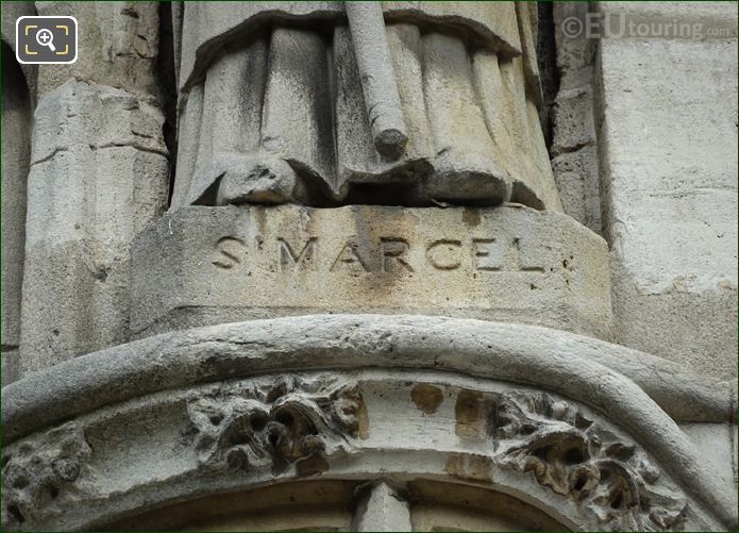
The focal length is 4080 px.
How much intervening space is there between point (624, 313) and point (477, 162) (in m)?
0.56

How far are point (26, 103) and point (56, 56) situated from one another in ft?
1.22

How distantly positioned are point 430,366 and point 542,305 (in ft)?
1.57

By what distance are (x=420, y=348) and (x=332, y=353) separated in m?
0.17

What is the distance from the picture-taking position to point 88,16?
10.0m

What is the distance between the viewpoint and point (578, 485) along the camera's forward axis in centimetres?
802

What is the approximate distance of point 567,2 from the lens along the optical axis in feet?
34.0

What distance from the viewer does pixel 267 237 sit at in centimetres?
852

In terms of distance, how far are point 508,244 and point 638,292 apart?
1.78 ft

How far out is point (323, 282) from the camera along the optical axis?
8430 mm

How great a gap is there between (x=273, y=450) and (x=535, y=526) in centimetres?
61

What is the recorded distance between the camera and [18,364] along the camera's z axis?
9.16 m

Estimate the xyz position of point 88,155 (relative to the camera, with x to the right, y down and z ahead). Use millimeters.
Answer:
(-650, -256, 9461)

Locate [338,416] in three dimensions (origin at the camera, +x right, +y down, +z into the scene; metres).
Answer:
(-0.06, 0.29, 7.92)

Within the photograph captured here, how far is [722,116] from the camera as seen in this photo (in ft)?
31.6

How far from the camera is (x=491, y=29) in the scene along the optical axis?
9.27 meters

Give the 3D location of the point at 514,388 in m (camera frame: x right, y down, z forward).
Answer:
(0.29, 0.24, 8.11)

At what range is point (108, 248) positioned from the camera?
9.16 m
